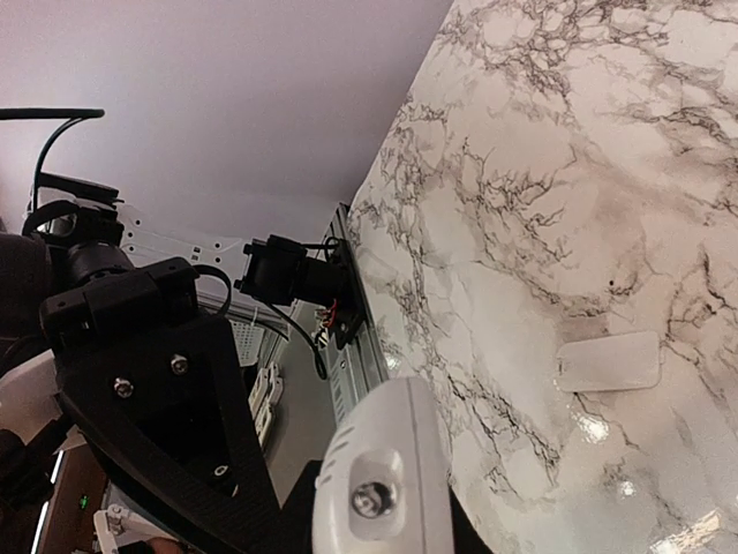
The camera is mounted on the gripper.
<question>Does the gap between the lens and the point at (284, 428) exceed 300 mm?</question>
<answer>yes</answer>
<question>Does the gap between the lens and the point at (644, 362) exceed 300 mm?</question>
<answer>no</answer>
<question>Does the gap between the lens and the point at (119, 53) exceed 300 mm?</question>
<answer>yes</answer>
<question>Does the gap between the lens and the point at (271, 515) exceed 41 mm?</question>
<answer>yes</answer>
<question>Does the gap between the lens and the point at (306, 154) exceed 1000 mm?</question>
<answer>no</answer>
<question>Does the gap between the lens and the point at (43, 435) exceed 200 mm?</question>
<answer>no</answer>
